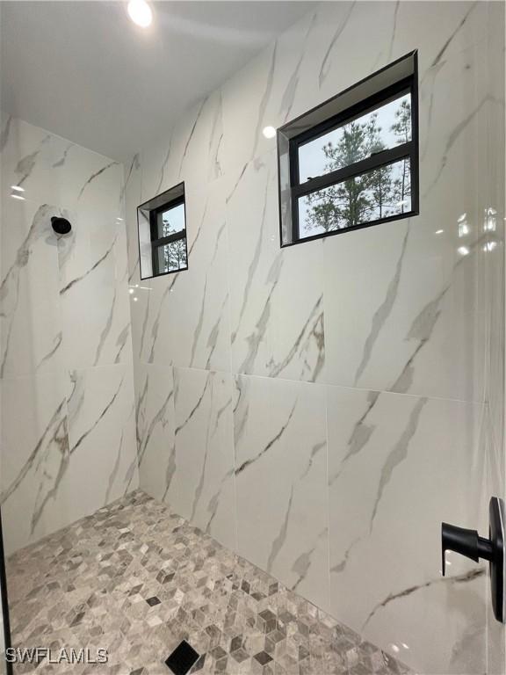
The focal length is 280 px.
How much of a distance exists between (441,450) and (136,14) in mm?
2079

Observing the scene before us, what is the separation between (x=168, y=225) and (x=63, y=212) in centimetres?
70

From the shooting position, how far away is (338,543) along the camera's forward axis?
1.23 meters

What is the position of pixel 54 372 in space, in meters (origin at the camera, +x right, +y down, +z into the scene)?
(-1.35, 0.24, 1.93)

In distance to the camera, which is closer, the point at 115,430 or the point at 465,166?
the point at 465,166

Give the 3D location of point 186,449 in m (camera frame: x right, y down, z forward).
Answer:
(-0.45, 0.76, 1.93)

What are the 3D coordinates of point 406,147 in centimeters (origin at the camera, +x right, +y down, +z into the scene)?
(59, -73, 109)

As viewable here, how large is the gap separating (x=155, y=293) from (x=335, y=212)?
1379 millimetres

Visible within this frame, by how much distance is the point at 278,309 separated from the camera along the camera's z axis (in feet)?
4.55

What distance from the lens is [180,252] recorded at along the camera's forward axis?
81.3 inches

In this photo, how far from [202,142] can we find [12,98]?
3.57 feet

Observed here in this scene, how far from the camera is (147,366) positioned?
222cm

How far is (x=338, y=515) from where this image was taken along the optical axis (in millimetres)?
1226

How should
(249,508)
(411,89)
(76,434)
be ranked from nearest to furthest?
(411,89) → (249,508) → (76,434)

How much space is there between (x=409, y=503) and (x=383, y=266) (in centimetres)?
88

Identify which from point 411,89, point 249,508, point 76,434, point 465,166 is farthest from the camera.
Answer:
point 76,434

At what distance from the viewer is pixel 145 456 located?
90.6 inches

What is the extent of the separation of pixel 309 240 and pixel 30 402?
1.96 meters

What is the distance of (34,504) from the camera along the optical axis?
1824 millimetres

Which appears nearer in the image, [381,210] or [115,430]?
[381,210]

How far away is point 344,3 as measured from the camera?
1.10 m

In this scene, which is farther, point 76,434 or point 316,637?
point 76,434

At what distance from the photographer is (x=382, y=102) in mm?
1160
